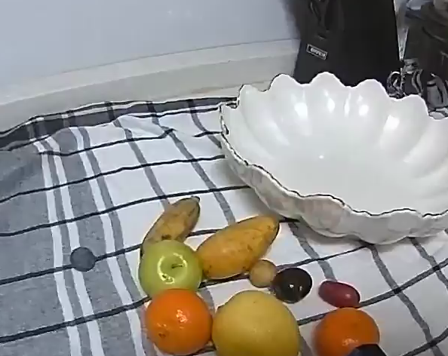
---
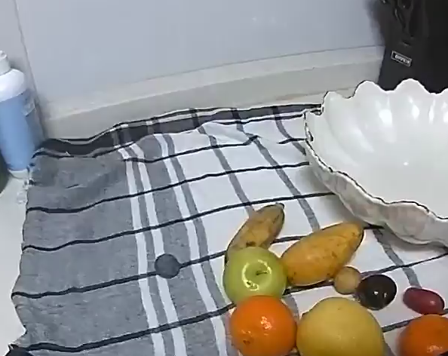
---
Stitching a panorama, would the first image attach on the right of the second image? yes
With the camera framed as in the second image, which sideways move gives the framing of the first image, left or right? right
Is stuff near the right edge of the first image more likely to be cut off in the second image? yes
